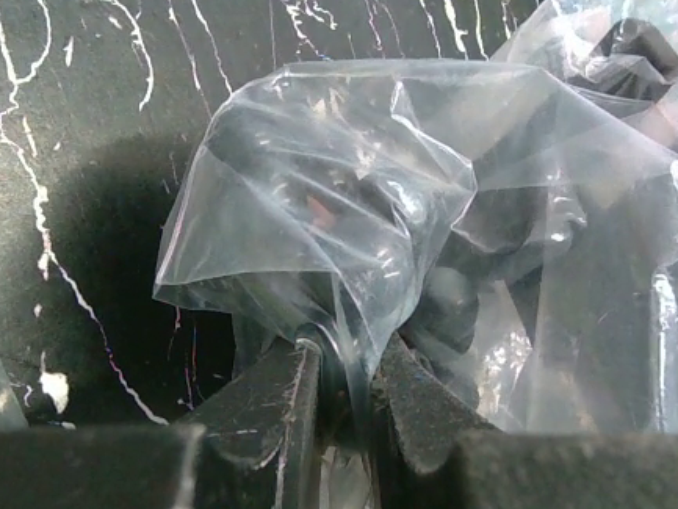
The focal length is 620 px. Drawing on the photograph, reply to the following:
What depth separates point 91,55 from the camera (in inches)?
5.83

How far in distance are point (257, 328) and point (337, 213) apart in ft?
0.10

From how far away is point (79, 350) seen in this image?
0.14 meters

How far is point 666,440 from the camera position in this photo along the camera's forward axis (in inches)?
1.31

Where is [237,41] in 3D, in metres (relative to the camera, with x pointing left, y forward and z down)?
(0.031, 0.186, -0.065)

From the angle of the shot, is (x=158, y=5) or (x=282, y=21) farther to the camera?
(x=282, y=21)

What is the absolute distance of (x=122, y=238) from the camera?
0.15 metres

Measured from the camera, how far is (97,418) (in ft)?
0.46

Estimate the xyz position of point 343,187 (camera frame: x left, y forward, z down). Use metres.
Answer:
(-0.001, 0.134, -0.015)

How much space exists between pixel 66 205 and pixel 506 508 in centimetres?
13.1

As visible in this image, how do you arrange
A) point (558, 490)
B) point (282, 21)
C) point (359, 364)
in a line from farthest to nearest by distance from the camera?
point (282, 21), point (359, 364), point (558, 490)

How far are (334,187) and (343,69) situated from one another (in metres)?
0.04

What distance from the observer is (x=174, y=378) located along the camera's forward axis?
15.8 cm

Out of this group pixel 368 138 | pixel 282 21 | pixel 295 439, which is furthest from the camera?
pixel 282 21

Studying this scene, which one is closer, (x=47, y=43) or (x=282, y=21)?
(x=47, y=43)

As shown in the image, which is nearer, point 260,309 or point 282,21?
point 260,309

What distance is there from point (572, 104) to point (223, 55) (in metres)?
0.10

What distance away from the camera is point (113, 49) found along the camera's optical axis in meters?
0.15

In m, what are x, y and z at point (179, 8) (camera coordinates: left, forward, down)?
(0.044, 0.170, -0.068)

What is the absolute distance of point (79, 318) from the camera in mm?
139

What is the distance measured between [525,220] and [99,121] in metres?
0.11

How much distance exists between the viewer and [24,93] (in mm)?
135

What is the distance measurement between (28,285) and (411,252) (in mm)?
82
